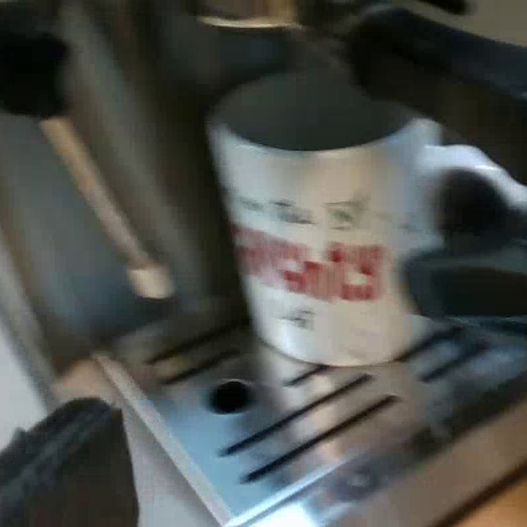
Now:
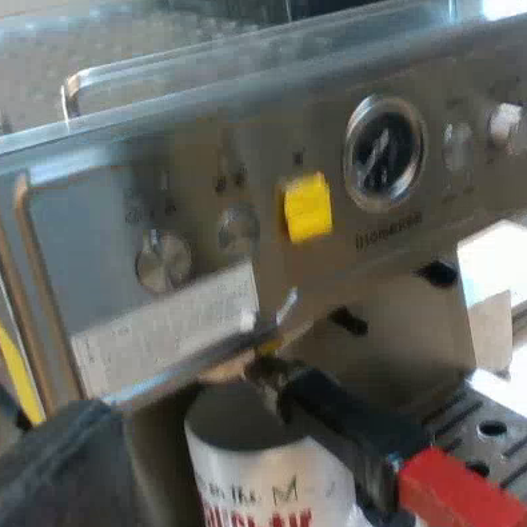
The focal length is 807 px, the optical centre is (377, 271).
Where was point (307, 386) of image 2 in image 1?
[392, 21]
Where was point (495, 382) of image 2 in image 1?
out of view
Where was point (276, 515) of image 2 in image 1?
[337, 246]
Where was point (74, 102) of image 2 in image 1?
out of view
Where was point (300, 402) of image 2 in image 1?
[382, 42]
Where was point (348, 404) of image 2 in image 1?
[463, 38]
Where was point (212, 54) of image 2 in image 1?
out of view
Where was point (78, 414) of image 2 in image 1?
on the gripper
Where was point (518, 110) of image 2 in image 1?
out of view
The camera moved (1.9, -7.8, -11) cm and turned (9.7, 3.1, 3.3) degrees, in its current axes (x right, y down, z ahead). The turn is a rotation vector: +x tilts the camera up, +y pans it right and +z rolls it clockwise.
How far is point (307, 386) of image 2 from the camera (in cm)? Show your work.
Same point in image 1: (392, 21)
Lens distortion: small
Without the rotation = (392, 21) rotated by (-9.7, -3.1, -3.3) degrees = (338, 165)
Shift in y = 165 - 386 = -221 px
Pixels from centre = 165 - 271 = -106 px
Depth = (focal length * move down - pixels from centre * move ahead) / shift = (807 * (-7.8) - (-106) * (-11)) / (-221) = (-6294.6 - 1166) / (-221) = -7460.6 / (-221) = 33.8 cm
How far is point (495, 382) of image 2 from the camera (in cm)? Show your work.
Same point in image 1: out of view, so can't triangulate
Depth ~ 58.2 cm
